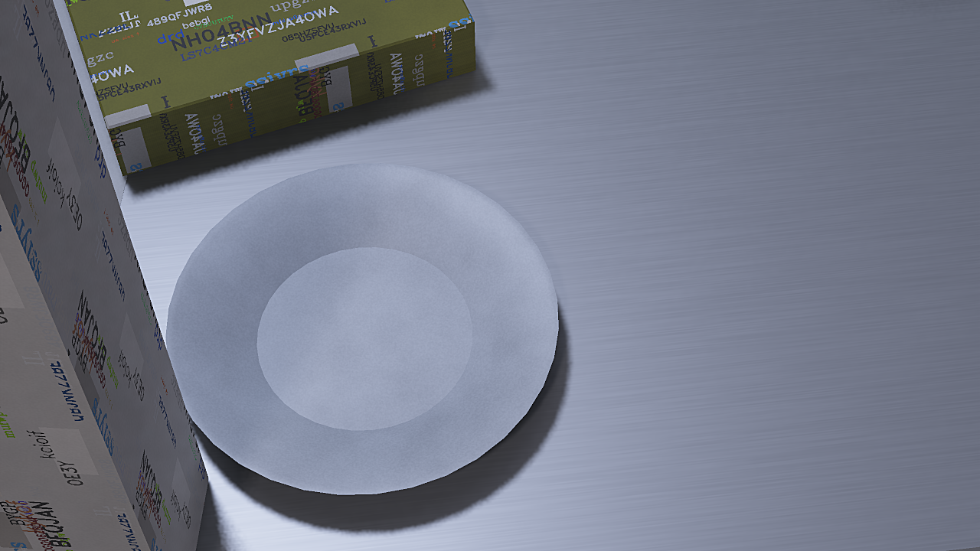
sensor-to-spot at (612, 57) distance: 28 inches
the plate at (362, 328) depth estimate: 25 inches
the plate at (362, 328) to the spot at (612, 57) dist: 7 inches
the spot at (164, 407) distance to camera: 21 inches
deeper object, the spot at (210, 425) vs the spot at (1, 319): The spot at (210, 425)
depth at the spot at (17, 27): 15 inches
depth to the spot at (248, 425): 24 inches
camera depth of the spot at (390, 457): 24 inches
